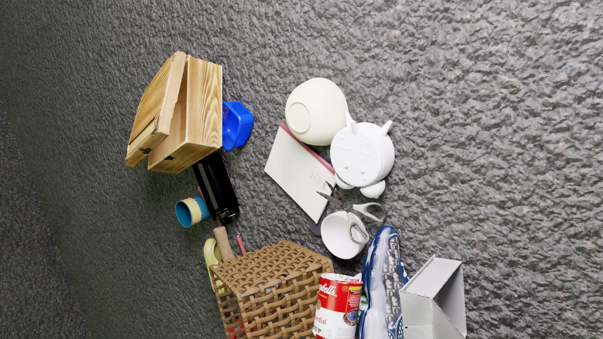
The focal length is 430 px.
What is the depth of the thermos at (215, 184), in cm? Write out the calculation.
Edges: (205, 157), (229, 223)
Real span across the line of sight ≈ 19.9 cm
Apparent span = sqrt((229 - 205)^2 + (223 - 157)^2) = 70 px
Distance from the camera = focal length * real span / apparent span = 430 * 19.9 / 70 = 122.2 cm
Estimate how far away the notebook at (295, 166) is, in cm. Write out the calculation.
Edges: (281, 122), (316, 223)
Real span across the line of sight ≈ 25.4 cm
Apparent span = sqrt((316 - 281)^2 + (223 - 122)^2) = 107 px
Distance from the camera = focal length * real span / apparent span = 430 * 25.4 / 107 = 102.1 cm
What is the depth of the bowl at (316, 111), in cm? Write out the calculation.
Edges: (316, 77), (316, 145)
Real span across the line of sight ≈ 14.7 cm
Apparent span = 145 - 77 = 68 px
Distance from the camera = focal length * real span / apparent span = 430 * 14.7 / 68 = 93.0 cm
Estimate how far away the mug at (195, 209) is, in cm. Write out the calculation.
Edges: (177, 217), (206, 204)
Real span across the line of sight ≈ 9.7 cm
Apparent span = sqrt((206 - 177)^2 + (217 - 204)^2) = 32 px
Distance from the camera = focal length * real span / apparent span = 430 * 9.7 / 32 = 130.3 cm
